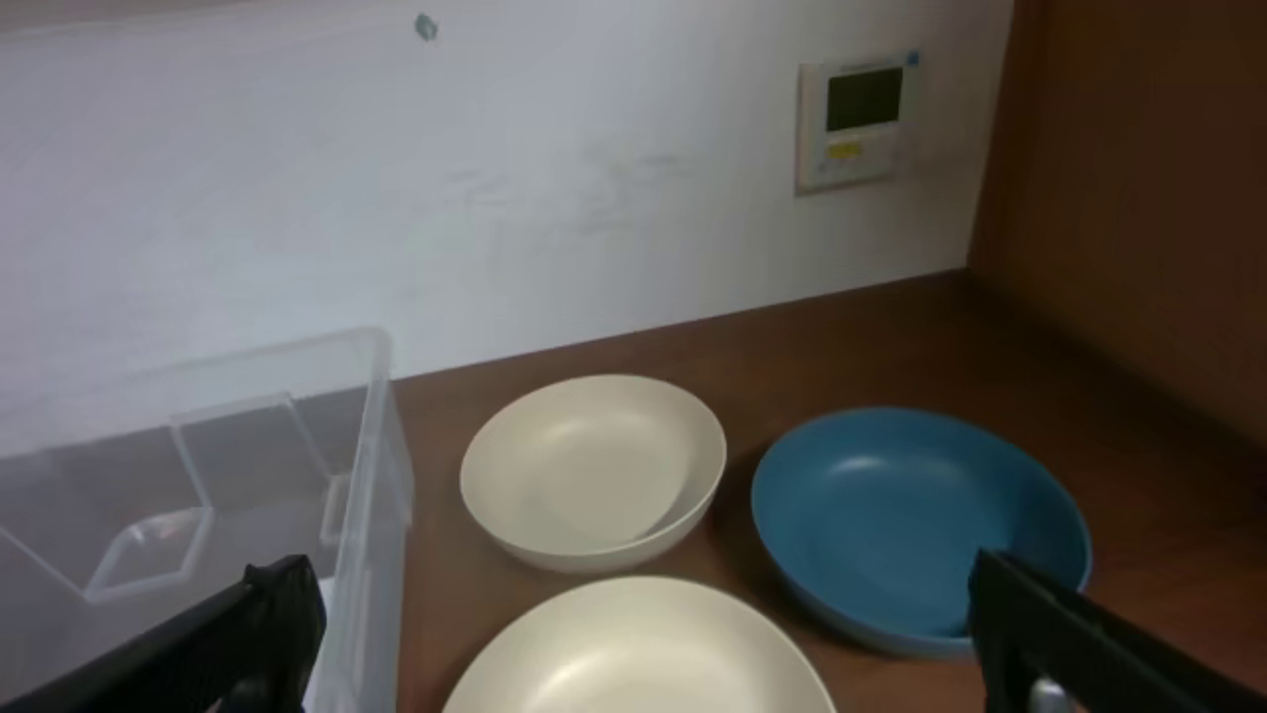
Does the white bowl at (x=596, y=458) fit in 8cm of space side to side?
no
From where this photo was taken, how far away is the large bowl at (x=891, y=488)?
49.3cm or so.
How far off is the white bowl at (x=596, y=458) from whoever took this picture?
55.6cm from the camera.
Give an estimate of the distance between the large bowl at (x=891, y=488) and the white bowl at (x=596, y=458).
~23.9cm
